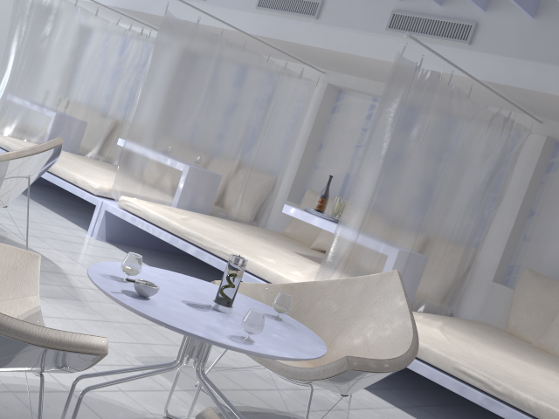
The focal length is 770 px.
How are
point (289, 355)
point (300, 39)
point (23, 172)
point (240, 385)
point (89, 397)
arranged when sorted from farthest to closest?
point (300, 39) → point (23, 172) → point (240, 385) → point (89, 397) → point (289, 355)

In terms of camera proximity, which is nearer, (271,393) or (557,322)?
(271,393)

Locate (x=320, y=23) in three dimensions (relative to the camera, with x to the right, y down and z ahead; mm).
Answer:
(330, -1496, 6245)

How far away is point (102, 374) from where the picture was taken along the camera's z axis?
246 centimetres

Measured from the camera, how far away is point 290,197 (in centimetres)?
749

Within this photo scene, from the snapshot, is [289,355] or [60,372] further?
[289,355]

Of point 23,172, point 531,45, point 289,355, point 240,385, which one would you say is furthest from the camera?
point 531,45

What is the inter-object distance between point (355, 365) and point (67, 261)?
2.64 metres

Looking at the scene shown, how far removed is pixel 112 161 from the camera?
8.72m

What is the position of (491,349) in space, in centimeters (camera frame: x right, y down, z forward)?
(126, 84, 469)

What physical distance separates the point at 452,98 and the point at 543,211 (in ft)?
5.34

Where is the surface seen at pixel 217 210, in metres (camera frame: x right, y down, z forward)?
(-0.57, 0.01, 6.98)

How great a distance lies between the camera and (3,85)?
7458 millimetres

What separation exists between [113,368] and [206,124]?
11.7ft

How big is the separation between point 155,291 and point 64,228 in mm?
3874

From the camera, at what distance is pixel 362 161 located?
15.1ft

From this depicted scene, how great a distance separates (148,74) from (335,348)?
127 inches

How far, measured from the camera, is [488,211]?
586 centimetres

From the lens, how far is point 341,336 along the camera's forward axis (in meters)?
3.50

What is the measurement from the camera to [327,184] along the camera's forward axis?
5924 mm

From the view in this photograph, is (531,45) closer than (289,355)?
No

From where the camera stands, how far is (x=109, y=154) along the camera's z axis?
867 centimetres

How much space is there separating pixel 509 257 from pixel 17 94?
16.0 feet
